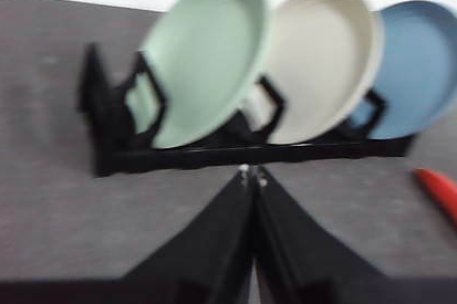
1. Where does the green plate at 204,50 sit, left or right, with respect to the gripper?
left
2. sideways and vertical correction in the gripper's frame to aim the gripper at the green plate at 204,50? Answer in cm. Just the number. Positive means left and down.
[5.3, 8.7]
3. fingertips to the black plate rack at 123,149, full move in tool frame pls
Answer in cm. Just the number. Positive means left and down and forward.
[12.1, 15.3, 30.4]
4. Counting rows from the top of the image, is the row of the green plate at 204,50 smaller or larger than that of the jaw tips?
smaller
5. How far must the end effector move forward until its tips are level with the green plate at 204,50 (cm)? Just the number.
40.5
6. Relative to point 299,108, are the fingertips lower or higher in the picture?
lower
